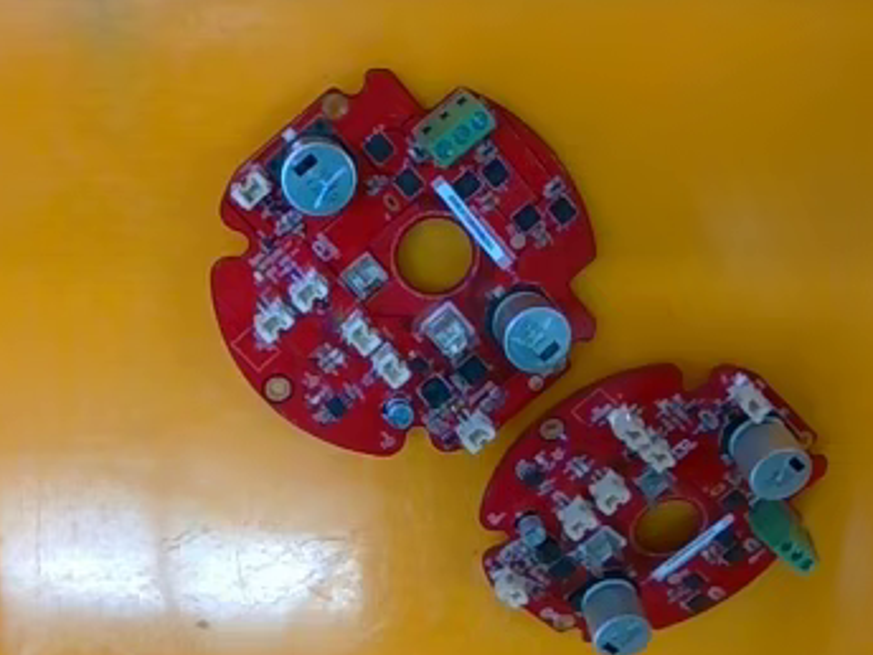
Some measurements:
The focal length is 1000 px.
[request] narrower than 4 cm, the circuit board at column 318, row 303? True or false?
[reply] false
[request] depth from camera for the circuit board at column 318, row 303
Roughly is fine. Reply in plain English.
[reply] 24 cm from the camera.
